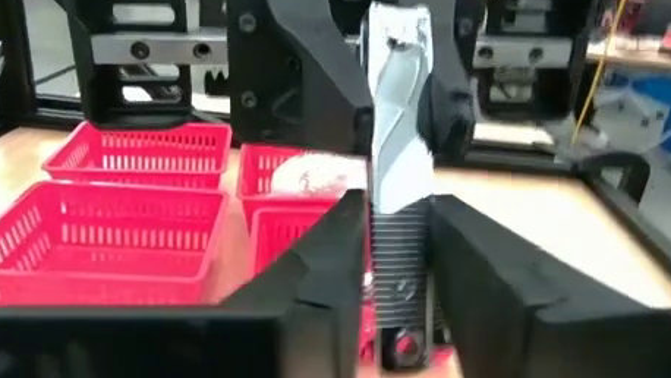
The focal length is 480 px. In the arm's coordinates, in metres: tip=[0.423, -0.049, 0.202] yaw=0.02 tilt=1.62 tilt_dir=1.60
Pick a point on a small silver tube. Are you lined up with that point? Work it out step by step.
Small silver tube: pixel (394, 141)
Going straight down, the gripper lands at: (395, 208)
Error right in the picture ≈ -0.002 m
Error up in the picture ≈ 0.000 m
Picture right, in the arm's axes = (cos(yaw), sin(yaw)) = (cos(0.02), sin(0.02)) = (1.000, 0.020)
Picture up, in the arm's axes = (-sin(yaw), cos(yaw)) = (-0.020, 1.000)
Move = error right * picture right + error up * picture up = -0.002 * (1.000, 0.020) + 0.000 * (-0.020, 1.000) = (-0.002, 0.000) m
Goal = tip + move = (0.423, -0.049) + (-0.002, 0.000) = (0.421, -0.049) m
Length of the move = sqrt((-0.002)^2 + 0.000^2) = 0.002 m
Lined up (within 0.02 m)? 0.002 < 0.02, so yes
